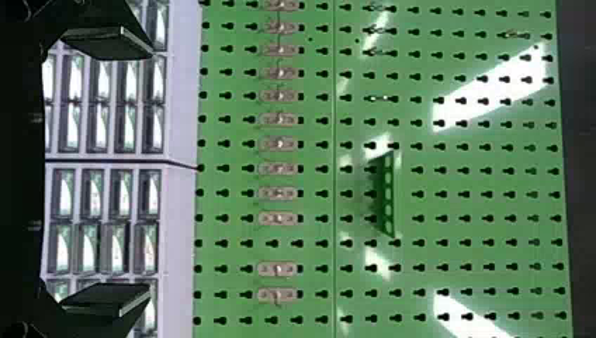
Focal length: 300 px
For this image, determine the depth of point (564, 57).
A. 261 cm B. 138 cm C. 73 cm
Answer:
C. 73 cm
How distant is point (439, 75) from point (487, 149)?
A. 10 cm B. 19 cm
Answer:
B. 19 cm
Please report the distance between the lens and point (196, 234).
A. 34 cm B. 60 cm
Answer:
B. 60 cm
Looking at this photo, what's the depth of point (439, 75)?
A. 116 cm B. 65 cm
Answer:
B. 65 cm
